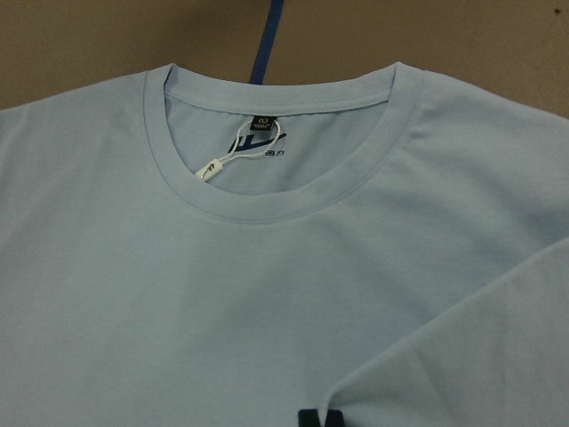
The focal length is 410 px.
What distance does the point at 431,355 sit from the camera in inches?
7.05

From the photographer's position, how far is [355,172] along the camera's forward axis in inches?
9.70

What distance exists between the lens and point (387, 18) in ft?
0.93

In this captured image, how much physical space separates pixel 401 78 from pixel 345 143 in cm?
5.6

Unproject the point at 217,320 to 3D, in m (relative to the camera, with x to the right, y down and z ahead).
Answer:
(-0.038, 0.061, 0.231)

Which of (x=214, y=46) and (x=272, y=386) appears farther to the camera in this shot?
(x=214, y=46)

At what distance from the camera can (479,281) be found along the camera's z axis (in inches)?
8.25

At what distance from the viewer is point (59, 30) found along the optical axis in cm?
35.5

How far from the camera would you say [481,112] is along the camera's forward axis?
0.24 m

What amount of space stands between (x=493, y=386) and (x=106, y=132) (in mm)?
288

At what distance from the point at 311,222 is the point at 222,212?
5.7 cm

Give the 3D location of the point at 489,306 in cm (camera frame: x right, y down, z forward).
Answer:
(9.4, 4.3, 18.9)

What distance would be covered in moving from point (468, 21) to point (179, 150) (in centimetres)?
21.1

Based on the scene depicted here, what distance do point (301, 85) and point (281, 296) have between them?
5.59 inches

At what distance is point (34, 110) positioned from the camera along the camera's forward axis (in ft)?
1.07

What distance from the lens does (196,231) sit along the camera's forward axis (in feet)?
0.84

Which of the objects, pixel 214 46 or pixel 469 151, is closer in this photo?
pixel 469 151

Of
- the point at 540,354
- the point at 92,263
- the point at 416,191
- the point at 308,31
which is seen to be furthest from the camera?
the point at 308,31

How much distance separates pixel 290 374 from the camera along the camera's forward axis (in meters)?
0.21

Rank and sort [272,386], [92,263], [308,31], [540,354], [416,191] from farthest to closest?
[308,31], [92,263], [416,191], [272,386], [540,354]

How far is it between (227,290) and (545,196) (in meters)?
0.18

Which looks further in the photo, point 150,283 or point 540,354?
point 150,283

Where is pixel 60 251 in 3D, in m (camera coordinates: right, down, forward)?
(-0.149, 0.026, 0.272)
